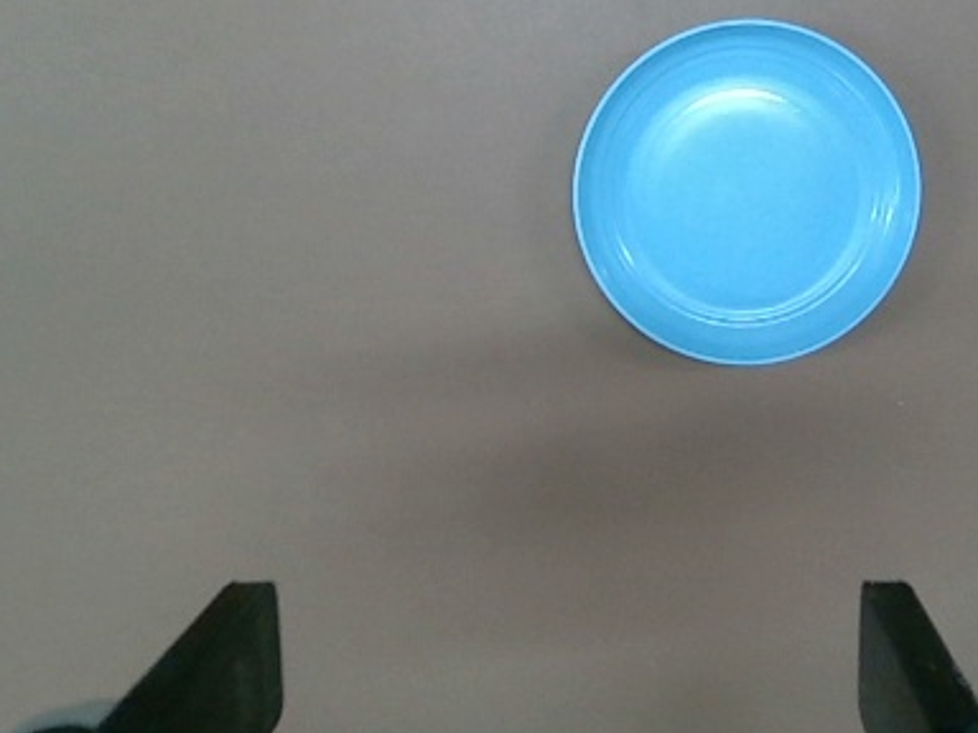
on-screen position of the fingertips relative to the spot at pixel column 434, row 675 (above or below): above
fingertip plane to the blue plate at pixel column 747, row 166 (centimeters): 42.0
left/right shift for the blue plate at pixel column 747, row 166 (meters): 0.075 right
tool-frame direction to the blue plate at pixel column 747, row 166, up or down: up
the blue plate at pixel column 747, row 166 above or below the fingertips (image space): above
